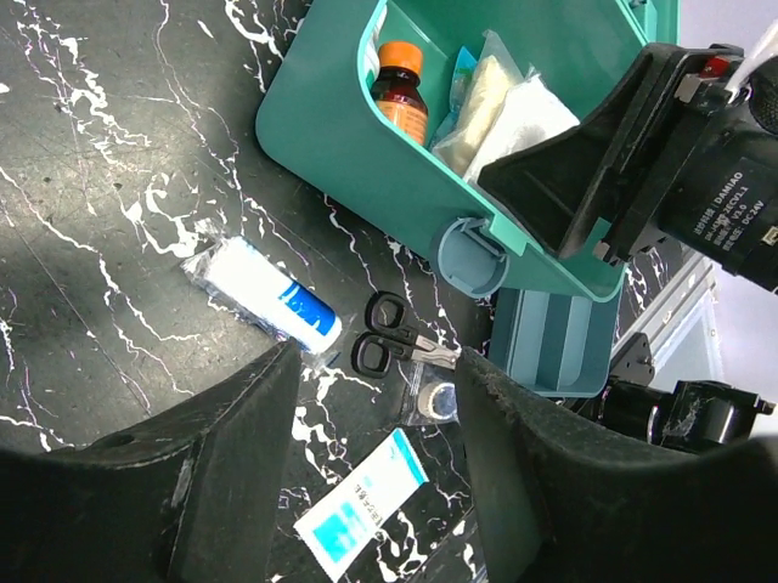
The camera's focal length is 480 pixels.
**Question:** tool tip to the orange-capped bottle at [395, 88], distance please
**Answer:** 0.197 meters

